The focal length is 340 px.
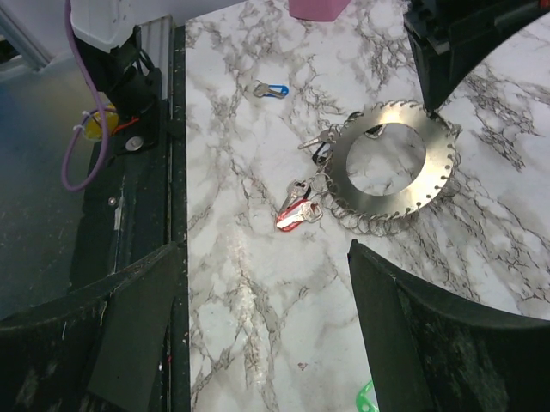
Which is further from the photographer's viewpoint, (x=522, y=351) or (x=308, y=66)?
(x=308, y=66)

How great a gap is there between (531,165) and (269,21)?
0.49 meters

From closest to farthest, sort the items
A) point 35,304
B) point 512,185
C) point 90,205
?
point 512,185 → point 35,304 → point 90,205

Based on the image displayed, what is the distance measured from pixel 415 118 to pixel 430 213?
0.10 metres

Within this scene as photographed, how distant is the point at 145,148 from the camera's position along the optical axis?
0.51 meters

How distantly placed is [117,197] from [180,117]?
0.534 feet

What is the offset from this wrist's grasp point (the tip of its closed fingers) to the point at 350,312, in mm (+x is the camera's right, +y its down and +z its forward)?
(75, 79, 169)

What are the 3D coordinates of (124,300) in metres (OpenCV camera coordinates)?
(-0.043, 0.026, 0.095)

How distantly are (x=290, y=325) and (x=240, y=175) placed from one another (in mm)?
202

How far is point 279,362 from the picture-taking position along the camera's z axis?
308 mm

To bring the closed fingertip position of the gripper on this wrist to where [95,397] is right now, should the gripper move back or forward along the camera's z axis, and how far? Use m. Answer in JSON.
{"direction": "back", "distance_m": 0.069}

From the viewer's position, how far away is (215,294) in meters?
0.36

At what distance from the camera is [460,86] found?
0.43 m

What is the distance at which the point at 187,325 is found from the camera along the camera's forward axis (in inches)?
13.78

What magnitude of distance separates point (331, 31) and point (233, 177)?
1.049 feet

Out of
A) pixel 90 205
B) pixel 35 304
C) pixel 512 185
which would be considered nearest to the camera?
pixel 512 185

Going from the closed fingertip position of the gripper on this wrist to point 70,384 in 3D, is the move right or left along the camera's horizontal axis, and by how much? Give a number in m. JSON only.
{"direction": "left", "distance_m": 0.038}

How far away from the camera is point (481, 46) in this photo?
286 millimetres

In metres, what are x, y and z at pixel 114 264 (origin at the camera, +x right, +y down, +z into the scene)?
(-0.196, 0.069, 0.404)

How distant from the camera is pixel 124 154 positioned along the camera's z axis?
0.51m

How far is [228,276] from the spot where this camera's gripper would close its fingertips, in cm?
22.9

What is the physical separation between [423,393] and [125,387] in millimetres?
80

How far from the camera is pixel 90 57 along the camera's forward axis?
1.416 ft

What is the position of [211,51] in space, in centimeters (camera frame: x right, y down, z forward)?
(-11.9, -28.3, 60.9)

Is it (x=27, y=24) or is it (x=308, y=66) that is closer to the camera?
(x=308, y=66)

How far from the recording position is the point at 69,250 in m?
0.43

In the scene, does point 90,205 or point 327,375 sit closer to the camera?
point 327,375
